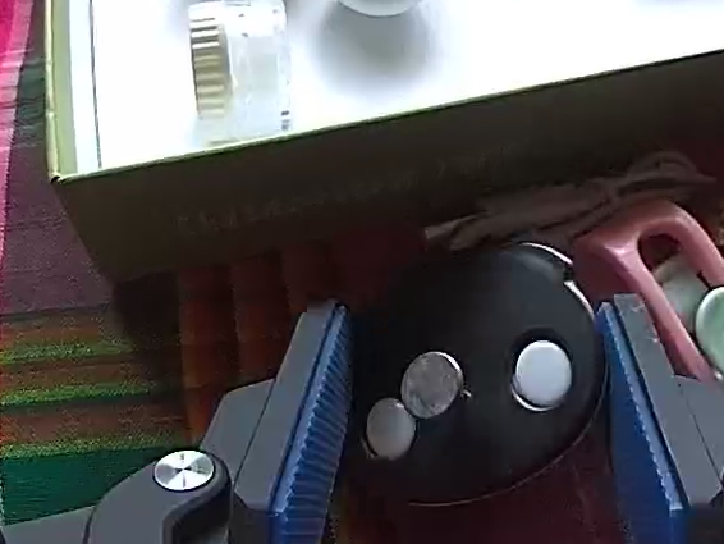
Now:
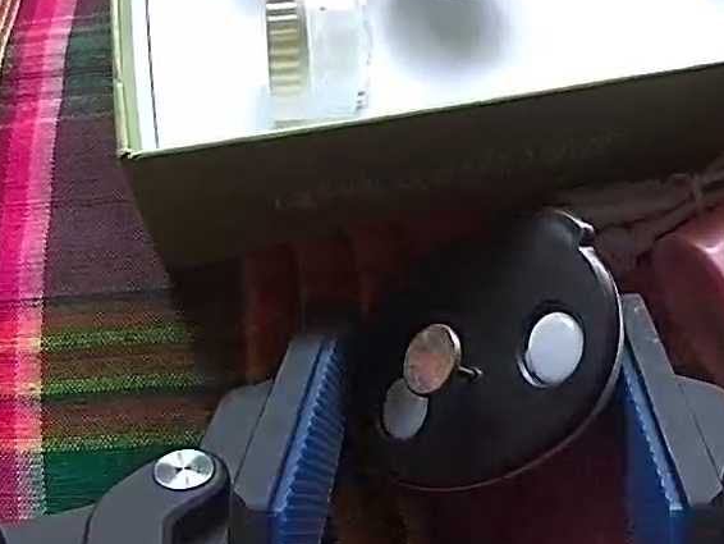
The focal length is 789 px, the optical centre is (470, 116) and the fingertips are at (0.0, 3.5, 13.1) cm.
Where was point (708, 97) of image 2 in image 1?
[636, 99]
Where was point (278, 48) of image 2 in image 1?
[203, 73]
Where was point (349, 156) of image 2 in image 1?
[276, 172]
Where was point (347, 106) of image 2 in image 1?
[272, 125]
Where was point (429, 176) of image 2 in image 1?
[357, 189]
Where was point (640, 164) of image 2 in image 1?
[561, 168]
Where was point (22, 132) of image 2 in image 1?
out of view
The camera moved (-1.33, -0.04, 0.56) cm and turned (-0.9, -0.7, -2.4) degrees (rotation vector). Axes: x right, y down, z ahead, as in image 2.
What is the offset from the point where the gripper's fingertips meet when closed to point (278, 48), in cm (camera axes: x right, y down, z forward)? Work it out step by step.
Same point in image 1: (203, 73)
Lens distortion: too large to triangulate
Depth ≈ 13.0 cm
Right of the camera = (x − centre x) × depth / focal length = (278 − 470) × 13.0 / 789 = -3.2 cm
Down from the camera = (y − centre y) × depth / focal length = (48 − 116) × 13.0 / 789 = -1.1 cm
Offset = (right, down, depth) − fingertips = (-3.2, -1.1, 13.0) − (0.0, 3.5, 13.1) = (-3.2, -4.6, -0.1) cm
Between the fingers? no
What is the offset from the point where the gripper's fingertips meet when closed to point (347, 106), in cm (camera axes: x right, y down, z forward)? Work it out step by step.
Same point in image 1: (272, 125)
Lens distortion: small
With the camera's turn undone = (272, 125) rotated by (0.9, 0.7, 2.4) degrees = (282, 105)
Disparity in x = 282 − 347 = -65 px
Pixels from centre = 282 − 470 = -188 px
Depth = (focal length × move right − pixels from centre × move ahead) / disparity = (789 × (-1.33) − (-188) × 0.56) / (-65) = (-1049.37 − (-105.28)) / (-65) = -944.09 / (-65) = 14.5 cm
Right of the camera = (x − centre x) × depth / focal length = (347 − 470) × 14.5 / 789 = -2.3 cm
Down from the camera = (y − centre y) × depth / focal length = (106 − 116) × 14.5 / 789 = -0.2 cm
Offset = (right, down, depth) − fingertips = (-2.3, -0.2, 14.5) − (0.0, 3.5, 13.1) = (-2.3, -3.7, 1.4) cm
Between the fingers? no
